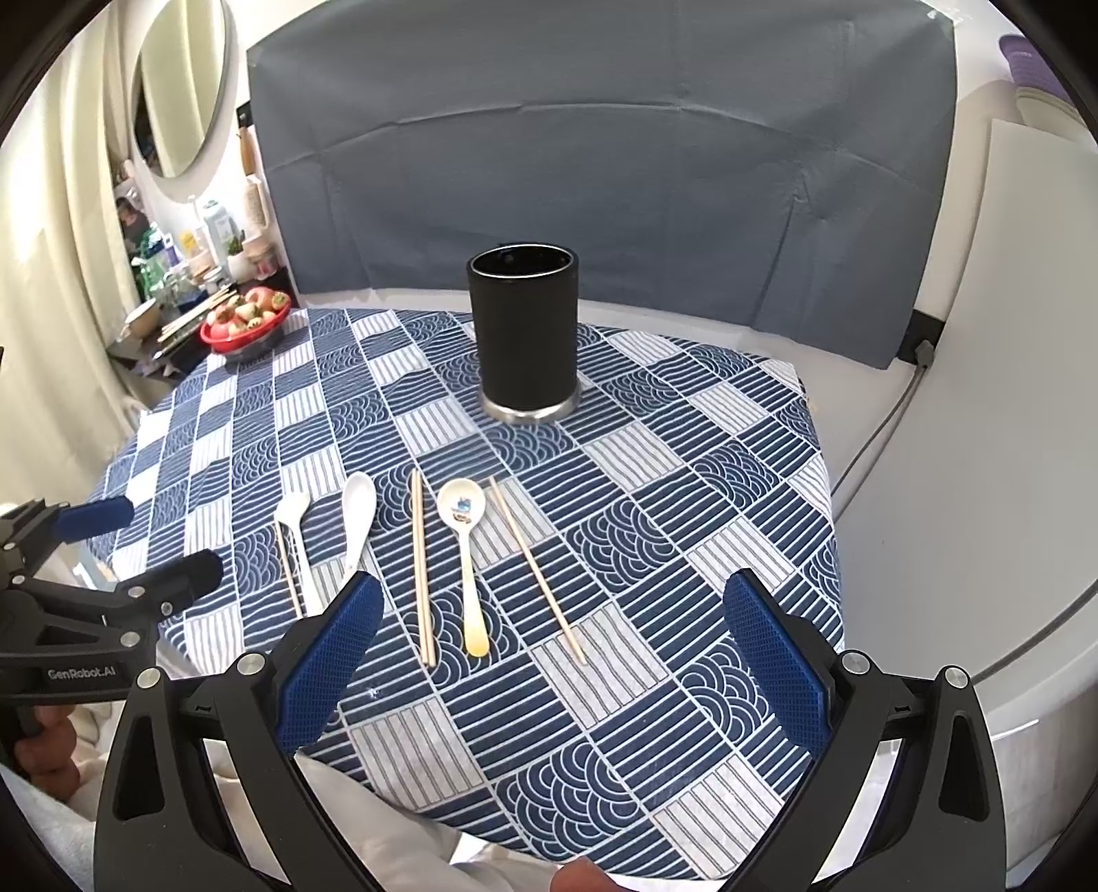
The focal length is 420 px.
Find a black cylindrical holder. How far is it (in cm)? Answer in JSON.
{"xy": [523, 289], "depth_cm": 34.4}
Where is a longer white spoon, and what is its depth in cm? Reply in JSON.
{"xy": [291, 509], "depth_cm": 35.6}
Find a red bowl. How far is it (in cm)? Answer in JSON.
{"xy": [223, 345], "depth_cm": 52.0}
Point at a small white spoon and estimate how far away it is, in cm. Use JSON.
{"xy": [463, 503], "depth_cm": 36.8}
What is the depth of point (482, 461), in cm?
41.0
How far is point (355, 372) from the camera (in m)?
0.534
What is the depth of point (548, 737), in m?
0.234
